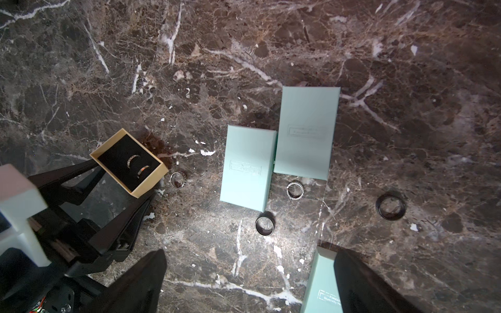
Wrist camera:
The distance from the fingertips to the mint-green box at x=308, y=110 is 5.1 inches.
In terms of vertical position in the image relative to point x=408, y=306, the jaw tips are further up.
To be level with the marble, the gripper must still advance 7.8 inches.
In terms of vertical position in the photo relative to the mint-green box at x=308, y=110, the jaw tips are further down.
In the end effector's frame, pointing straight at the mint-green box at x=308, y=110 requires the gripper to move up.
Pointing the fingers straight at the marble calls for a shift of 4.3 inches left and 3.3 inches up.
